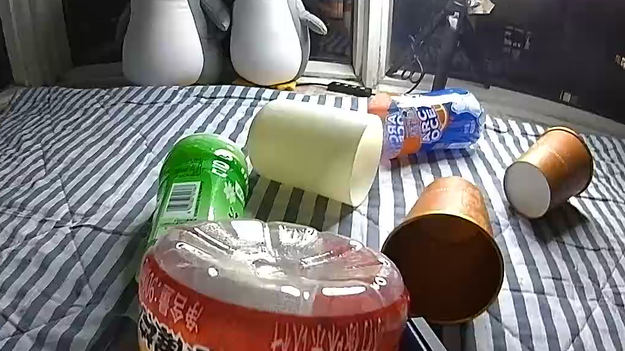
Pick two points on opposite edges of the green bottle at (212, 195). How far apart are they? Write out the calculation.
Actual size ≈ 5.9 cm
Edges: (158, 186), (246, 202)
Size in the image = sqrt((246 - 158)^2 + (202 - 186)^2) = 89 px
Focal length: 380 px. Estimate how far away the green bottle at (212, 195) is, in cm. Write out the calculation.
Distance = focal length * actual size / size in the image = 380 * 5.9 / 89 = 25.2 cm
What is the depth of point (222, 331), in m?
0.08
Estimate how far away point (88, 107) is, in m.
0.53
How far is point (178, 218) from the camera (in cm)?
20.3
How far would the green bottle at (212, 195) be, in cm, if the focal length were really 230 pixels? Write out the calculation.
Distance = focal length * actual size / size in the image = 230 * 5.9 / 89 = 15.2 cm
